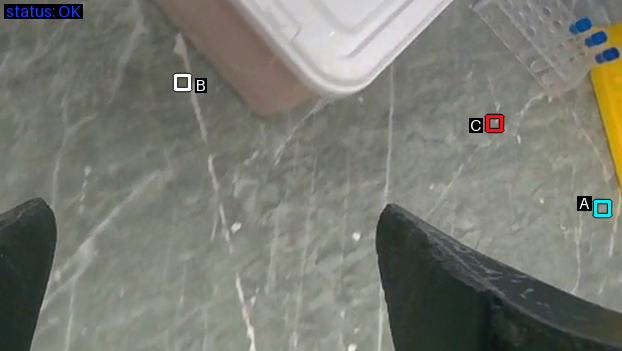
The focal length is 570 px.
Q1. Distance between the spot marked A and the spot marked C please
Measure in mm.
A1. Best guess: 156 mm.

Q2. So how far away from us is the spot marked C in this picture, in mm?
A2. It's roughly 619 mm from the lens.

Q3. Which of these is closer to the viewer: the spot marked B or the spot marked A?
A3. The spot marked B is closer to the camera.

